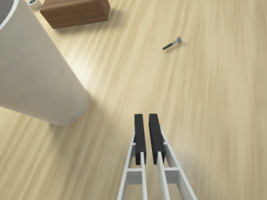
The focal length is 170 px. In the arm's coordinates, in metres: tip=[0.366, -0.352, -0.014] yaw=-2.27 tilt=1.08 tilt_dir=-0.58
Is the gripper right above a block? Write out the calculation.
Block: at (74, 12)
Spot straight below the gripper: (149, 129)
Gap right in the image ≈ -0.089 m
Gap up in the image ≈ 0.166 m
Image right, in the arm's axes = (cos(yaw), sin(yaw)) = (cos(-2.27), sin(-2.27)) = (-0.644, -0.765)
Image up, in the arm's axes = (-sin(yaw), cos(yaw)) = (0.765, -0.644)
Move = gap right × image right + gap up × image up = -0.089 × (-0.644, -0.765) + 0.166 × (0.765, -0.644) = (0.184, -0.039) m
Target = tip + move = (0.366, -0.352) + (0.184, -0.039) = (0.550, -0.391) m
Distance to move = √(0.184² + (-0.039)²) = 0.188 m
Lined up (within 0.02 m)? 0.188 ≥ 0.02, so no
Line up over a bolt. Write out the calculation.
Bolt: at (175, 42)
Spot straight below the gripper: (149, 129)
Gap right in the image ≈ 0.035 m
Gap up in the image ≈ 0.096 m
Image right, in the arm's axes = (cos(yaw), sin(yaw)) = (cos(-2.27), sin(-2.27)) = (-0.644, -0.765)
Image up, in the arm's axes = (-sin(yaw), cos(yaw)) = (0.765, -0.644)
Move = gap right × image right + gap up × image up = 0.035 × (-0.644, -0.765) + 0.096 × (0.765, -0.644) = (0.051, -0.089) m
Target = tip + move = (0.366, -0.352) + (0.051, -0.089) = (0.417, -0.441) m
Distance to move = √(0.051² + (-0.089)²) = 0.103 m
Lined up before the move (within 0.02 m)? 0.103 ≥ 0.02, so no
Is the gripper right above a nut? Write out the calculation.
Nut: at (34, 4)
Spot straight below the gripper: (149, 129)
Gap right in the image ≈ -0.182 m
Gap up in the image ≈ 0.235 m
Image right, in the arm's axes = (cos(yaw), sin(yaw)) = (cos(-2.27), sin(-2.27)) = (-0.644, -0.765)
Image up, in the arm's axes = (-sin(yaw), cos(yaw)) = (0.765, -0.644)
Move = gap right × image right + gap up × image up = -0.182 × (-0.644, -0.765) + 0.235 × (0.765, -0.644) = (0.297, -0.012) m
Target = tip + move = (0.366, -0.352) + (0.297, -0.012) = (0.663, -0.364) m
Distance to move = √(0.297² + (-0.012)²) = 0.297 m
Lined up (within 0.02 m)? 0.297 ≥ 0.02, so no
